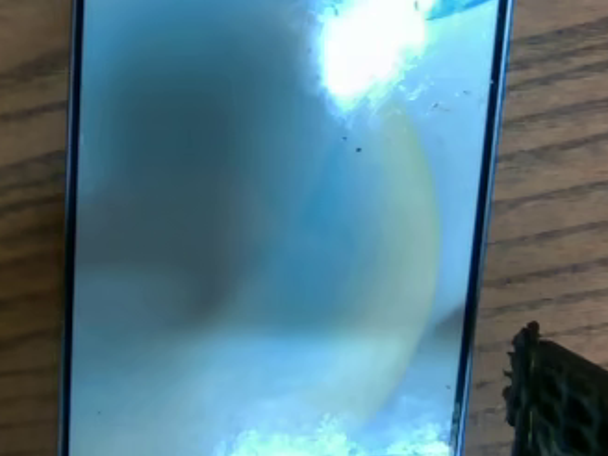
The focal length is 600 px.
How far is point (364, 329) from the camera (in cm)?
11.1
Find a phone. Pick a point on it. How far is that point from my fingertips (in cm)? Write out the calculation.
Where the fingertips would meet: pixel (223, 366), depth: about 9.5 cm
Phone: pixel (295, 2), depth: about 10.4 cm
Forward = object depth - fingertip depth = 10.4 - 9.5 = 0.9 cm
Right of the fingertips: about 1.2 cm
Down from the fingertips: about -6.0 cm
Total distance = sqrt(forward^2 + right^2 + down^2) = sqrt(0.9^2 + 1.2^2 + (-6.0)^2) = 6.2 cm
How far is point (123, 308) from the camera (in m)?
0.111
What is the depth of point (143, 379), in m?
0.113
